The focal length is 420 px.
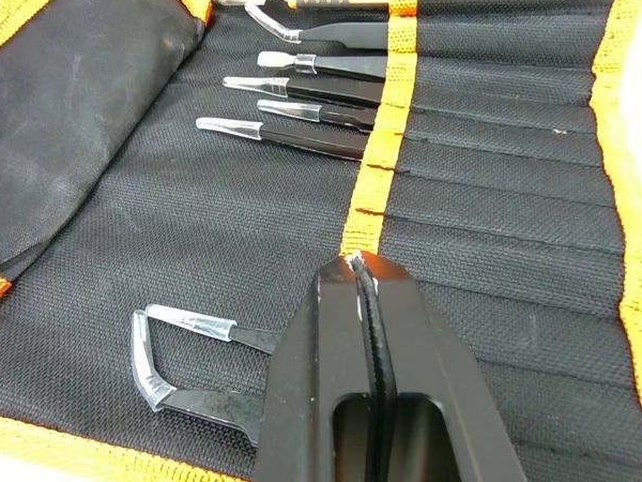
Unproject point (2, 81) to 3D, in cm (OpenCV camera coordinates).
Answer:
(-10.3, -5.1, 13.2)

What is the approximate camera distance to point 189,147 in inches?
5.29

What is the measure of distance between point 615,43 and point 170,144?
0.498 ft

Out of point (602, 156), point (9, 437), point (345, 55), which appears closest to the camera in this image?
point (9, 437)

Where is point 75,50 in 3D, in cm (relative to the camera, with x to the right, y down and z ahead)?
(-8.5, -6.6, 14.3)

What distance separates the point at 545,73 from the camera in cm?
14.3

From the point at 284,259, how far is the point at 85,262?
0.054 metres

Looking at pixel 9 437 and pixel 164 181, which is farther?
pixel 164 181

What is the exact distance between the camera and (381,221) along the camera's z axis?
0.370ft

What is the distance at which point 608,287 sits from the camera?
9.8cm

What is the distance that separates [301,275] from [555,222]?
0.221ft

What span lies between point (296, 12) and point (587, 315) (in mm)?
143

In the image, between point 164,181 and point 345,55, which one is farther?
point 345,55

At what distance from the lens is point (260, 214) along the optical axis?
0.116 m

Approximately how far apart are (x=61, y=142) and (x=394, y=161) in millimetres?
104

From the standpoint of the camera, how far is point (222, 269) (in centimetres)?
10.9

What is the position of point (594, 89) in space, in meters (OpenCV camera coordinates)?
(0.091, -0.050, 0.140)

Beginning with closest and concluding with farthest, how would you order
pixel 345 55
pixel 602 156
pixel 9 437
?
pixel 9 437
pixel 602 156
pixel 345 55

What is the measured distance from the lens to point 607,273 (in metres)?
0.099

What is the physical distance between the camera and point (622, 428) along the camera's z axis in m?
0.082

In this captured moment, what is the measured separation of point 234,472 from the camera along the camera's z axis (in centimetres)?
8.1

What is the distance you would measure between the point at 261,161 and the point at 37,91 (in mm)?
80
